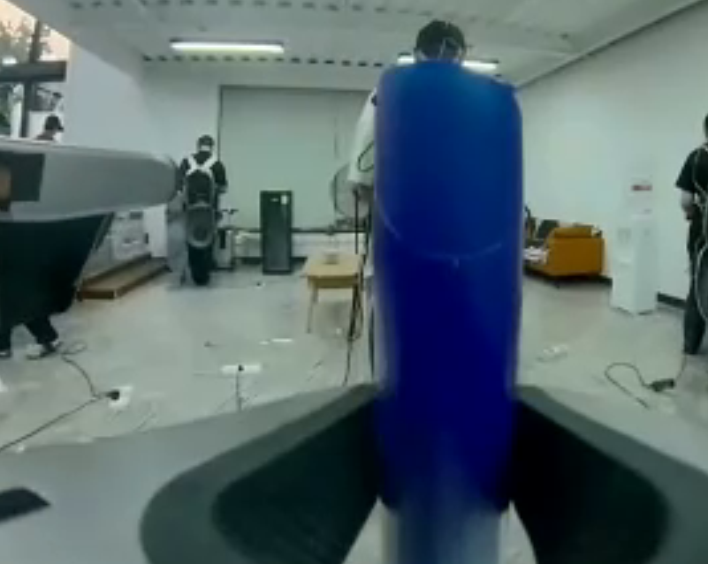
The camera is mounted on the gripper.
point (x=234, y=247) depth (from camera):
6.0 m
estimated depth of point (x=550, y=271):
4.2 m
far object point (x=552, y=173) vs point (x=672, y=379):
Point (x=552, y=173)
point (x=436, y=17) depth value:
3.6 m
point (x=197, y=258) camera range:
5.1 m
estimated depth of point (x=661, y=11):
2.4 m
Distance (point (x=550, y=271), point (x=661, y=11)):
3.0 m
